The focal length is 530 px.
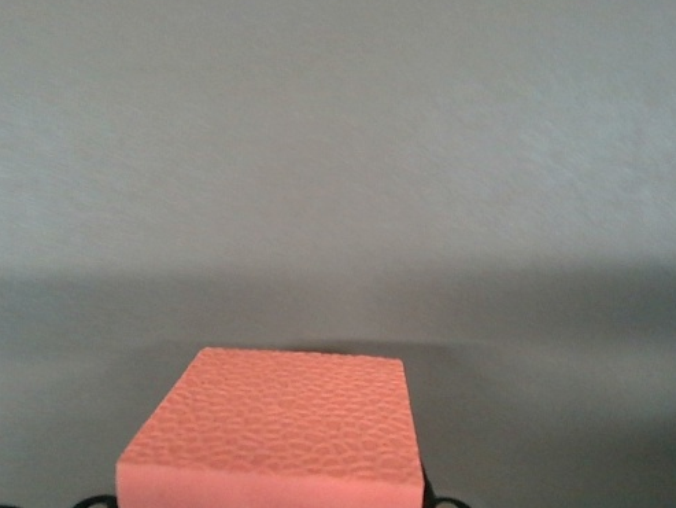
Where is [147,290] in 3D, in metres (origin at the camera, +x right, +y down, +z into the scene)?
(-0.072, 0.014, 0.198)

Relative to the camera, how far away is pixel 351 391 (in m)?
0.139

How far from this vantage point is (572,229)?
197 millimetres

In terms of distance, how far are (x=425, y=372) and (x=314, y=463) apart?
10.0 cm

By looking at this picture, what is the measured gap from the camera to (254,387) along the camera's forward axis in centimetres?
13.8

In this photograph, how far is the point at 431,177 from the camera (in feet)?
0.642

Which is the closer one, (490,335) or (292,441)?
(292,441)

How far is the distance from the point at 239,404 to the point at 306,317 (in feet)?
0.233

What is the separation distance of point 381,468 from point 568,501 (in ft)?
0.442

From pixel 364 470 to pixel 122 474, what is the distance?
0.049 m

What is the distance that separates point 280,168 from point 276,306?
51mm

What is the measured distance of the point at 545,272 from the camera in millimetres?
198

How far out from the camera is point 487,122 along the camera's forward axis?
19.5 centimetres

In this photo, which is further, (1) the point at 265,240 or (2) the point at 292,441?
(1) the point at 265,240

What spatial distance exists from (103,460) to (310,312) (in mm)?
101

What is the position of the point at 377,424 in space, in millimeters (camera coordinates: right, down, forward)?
(9, 41, 125)

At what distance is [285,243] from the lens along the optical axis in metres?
0.197

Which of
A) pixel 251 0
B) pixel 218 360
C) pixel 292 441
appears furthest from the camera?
pixel 251 0

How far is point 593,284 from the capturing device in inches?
7.80

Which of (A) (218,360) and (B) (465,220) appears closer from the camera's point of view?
(A) (218,360)

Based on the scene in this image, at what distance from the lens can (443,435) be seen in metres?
0.201

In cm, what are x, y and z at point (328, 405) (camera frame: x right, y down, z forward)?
(-0.2, 3.8, 13.2)

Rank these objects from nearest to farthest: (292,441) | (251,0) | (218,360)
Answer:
(292,441) < (218,360) < (251,0)
